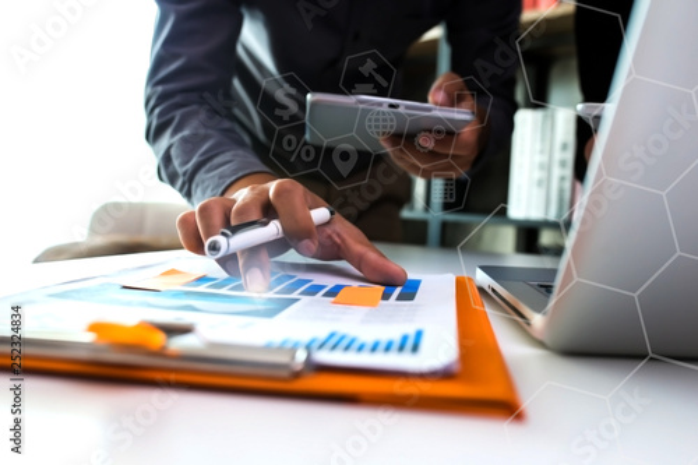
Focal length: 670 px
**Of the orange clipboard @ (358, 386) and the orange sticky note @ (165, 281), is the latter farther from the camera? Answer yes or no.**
Yes

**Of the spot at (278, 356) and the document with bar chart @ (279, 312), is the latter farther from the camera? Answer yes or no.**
Yes

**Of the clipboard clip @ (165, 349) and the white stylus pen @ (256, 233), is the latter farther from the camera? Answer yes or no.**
Yes

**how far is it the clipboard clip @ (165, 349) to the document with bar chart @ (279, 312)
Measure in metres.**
Approximately 0.081 m

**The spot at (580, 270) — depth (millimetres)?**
Approximately 306 mm

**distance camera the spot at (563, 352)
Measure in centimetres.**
Approximately 34.9 cm

